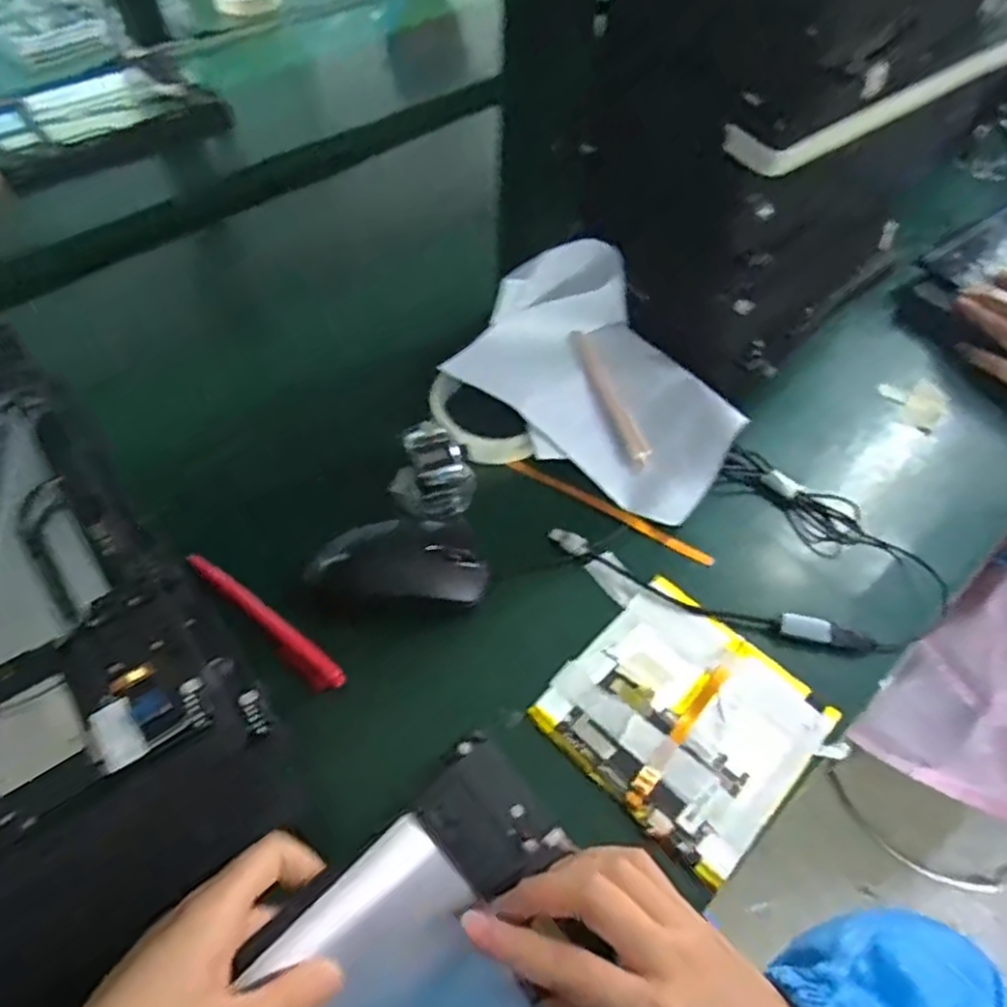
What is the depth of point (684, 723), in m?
0.405
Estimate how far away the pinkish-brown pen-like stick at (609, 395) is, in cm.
55.3
